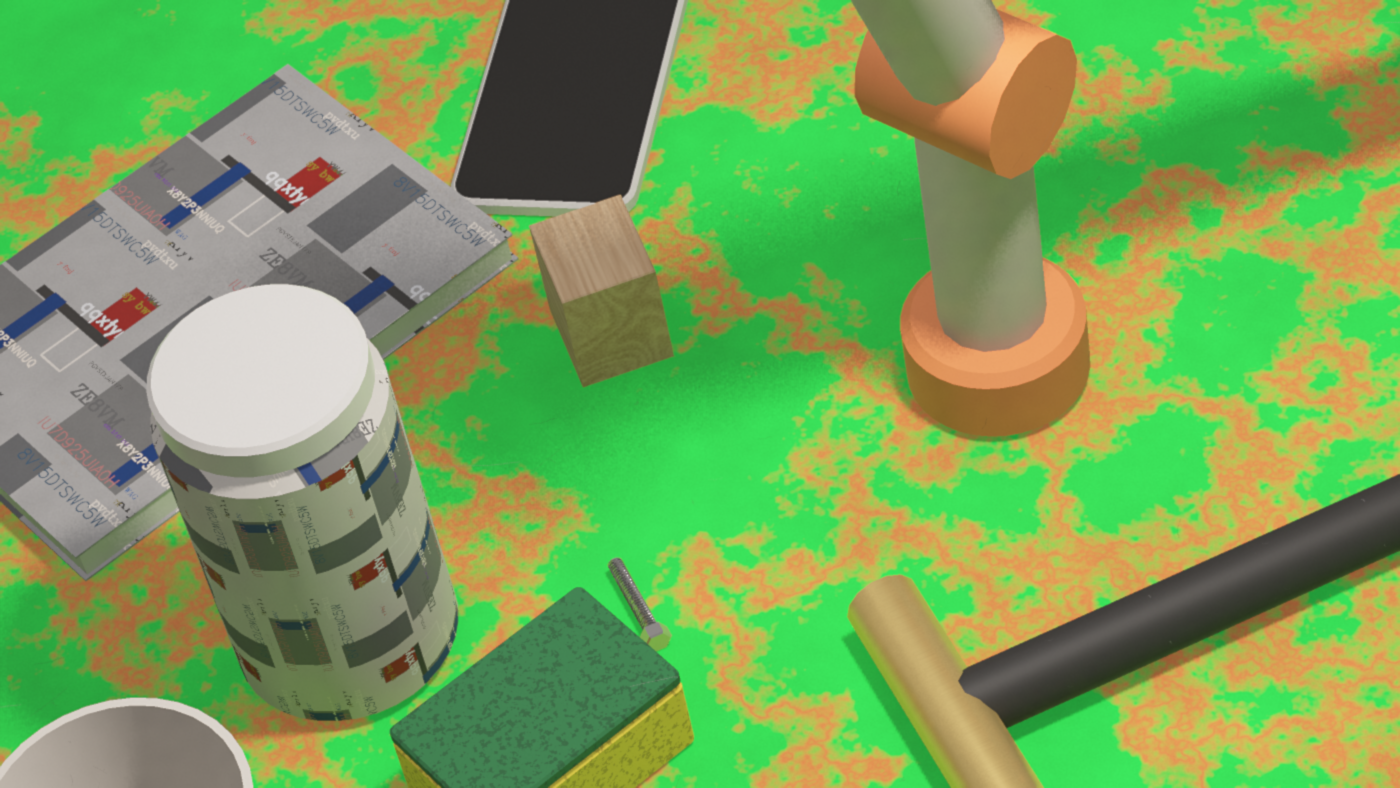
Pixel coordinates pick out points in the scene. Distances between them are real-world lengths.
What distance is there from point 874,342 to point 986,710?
0.641 feet

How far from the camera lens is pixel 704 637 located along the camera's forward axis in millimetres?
1312

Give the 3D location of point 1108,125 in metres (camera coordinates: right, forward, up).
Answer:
(0.161, 1.448, 0.106)

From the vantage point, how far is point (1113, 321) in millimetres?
1382

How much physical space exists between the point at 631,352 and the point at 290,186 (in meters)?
0.171

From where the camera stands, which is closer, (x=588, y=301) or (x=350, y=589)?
(x=350, y=589)

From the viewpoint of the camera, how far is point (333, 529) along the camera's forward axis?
4.026 feet

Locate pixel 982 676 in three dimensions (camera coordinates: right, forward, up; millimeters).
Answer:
(96, 1253, -96)

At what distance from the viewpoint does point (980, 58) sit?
121.7cm

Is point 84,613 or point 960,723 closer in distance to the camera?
point 960,723

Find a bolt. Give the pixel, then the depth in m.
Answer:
[639,607], 1.315 m

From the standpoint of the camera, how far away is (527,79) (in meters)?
1.498

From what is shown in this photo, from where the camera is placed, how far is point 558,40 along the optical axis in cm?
151.0

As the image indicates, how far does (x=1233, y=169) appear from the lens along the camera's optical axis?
4.671 ft

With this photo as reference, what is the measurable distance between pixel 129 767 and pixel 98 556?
0.159 meters

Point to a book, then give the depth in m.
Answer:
[187, 249], 1.452 m

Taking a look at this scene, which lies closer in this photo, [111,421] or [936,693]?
[936,693]

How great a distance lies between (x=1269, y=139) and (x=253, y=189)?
402mm

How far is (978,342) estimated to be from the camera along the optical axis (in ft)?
4.369
